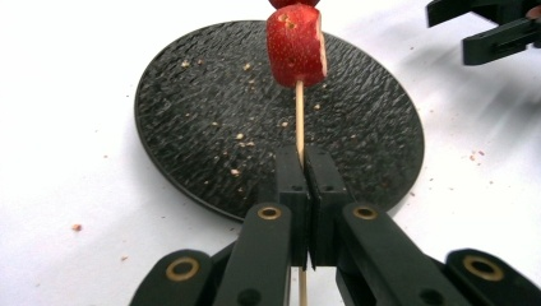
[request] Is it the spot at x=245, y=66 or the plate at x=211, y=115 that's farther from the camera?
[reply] The spot at x=245, y=66.
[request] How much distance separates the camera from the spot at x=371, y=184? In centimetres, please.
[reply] Around 17.5 cm.
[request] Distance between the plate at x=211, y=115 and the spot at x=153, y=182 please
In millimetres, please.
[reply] Around 61 mm.
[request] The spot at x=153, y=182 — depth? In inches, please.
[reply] Around 6.8 in.
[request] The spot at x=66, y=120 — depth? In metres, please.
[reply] Around 0.190 m.
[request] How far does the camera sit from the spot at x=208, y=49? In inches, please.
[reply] Around 9.2 in.
